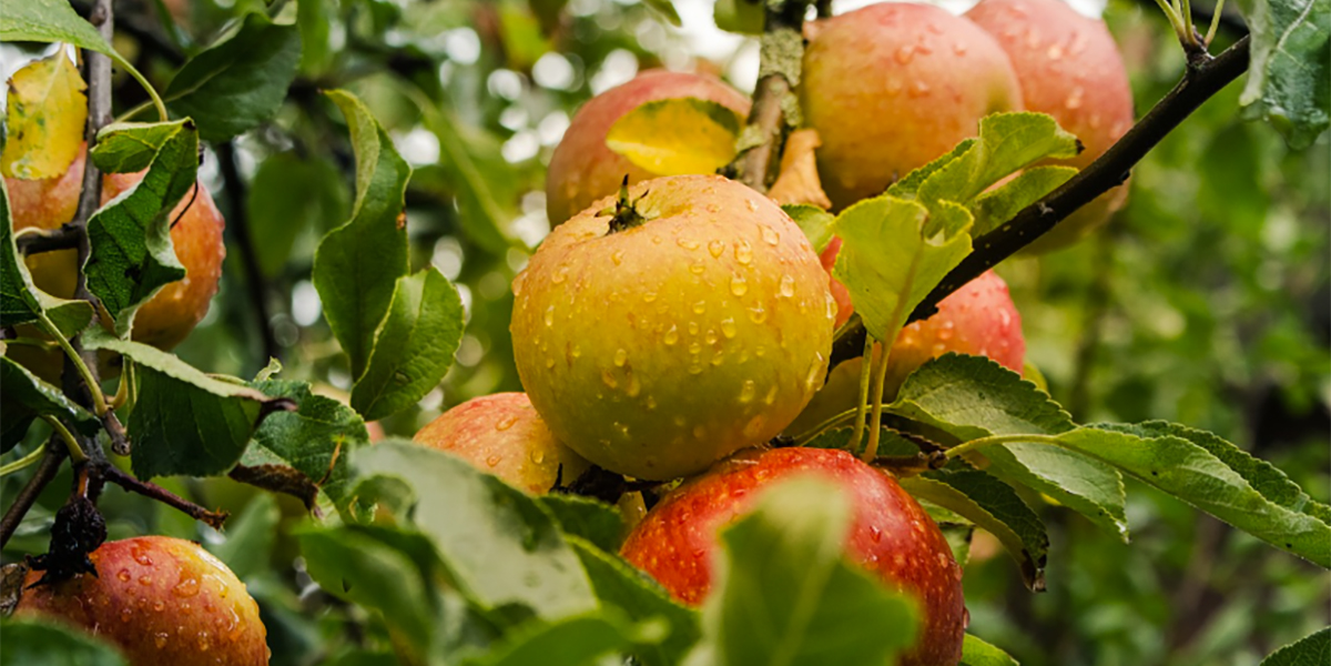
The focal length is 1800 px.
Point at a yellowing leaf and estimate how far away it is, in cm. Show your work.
Position in the image: (677, 135)
Opposite edges: (606, 138), (738, 134)
Span in pixels = sqrt((738 - 606)^2 + (138 - 134)^2) = 132 px
Real span: about 3.7 cm
Depth = focal length * real span / span in pixels = 1800 * 3.7 / 132 = 50.5 cm
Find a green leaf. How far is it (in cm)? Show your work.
Position in the image: (365, 240)
Opposite edges: (354, 375), (367, 109)
Span in pixels = sqrt((367 - 354)^2 + (375 - 109)^2) = 266 px
Real span: about 6.8 cm
Depth = focal length * real span / span in pixels = 1800 * 6.8 / 266 = 46.0 cm
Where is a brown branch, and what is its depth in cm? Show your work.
Position in the image: (1078, 185)
Opposite edges: (831, 365), (1246, 53)
Span in pixels = sqrt((1246 - 831)^2 + (365 - 53)^2) = 519 px
Real span: about 12.3 cm
Depth = focal length * real span / span in pixels = 1800 * 12.3 / 519 = 42.7 cm
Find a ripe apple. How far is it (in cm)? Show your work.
Position in the image: (671, 325)
Opposite edges: (525, 384), (820, 266)
Span in pixels = sqrt((820 - 525)^2 + (384 - 266)^2) = 318 px
Real span: about 7.2 cm
Depth = focal length * real span / span in pixels = 1800 * 7.2 / 318 = 40.8 cm
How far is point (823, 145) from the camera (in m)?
0.529
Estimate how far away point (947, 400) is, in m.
0.437
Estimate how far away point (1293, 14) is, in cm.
39.6
